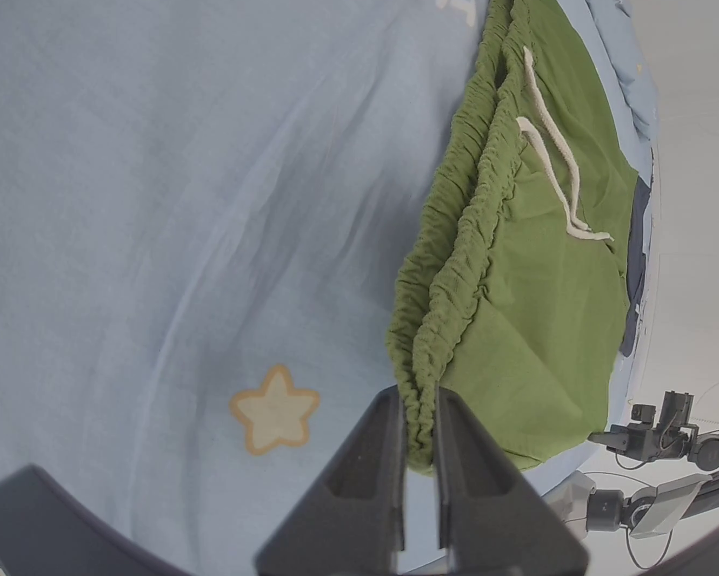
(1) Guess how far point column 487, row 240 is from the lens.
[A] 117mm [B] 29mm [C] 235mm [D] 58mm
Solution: A
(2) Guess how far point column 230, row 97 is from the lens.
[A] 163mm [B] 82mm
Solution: B
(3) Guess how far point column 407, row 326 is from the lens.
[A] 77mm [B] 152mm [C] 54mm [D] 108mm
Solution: D
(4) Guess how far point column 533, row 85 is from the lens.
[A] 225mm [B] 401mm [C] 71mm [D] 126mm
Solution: D
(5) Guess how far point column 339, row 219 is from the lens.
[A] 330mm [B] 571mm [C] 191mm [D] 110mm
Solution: D
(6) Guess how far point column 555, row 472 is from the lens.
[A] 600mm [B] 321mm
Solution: B
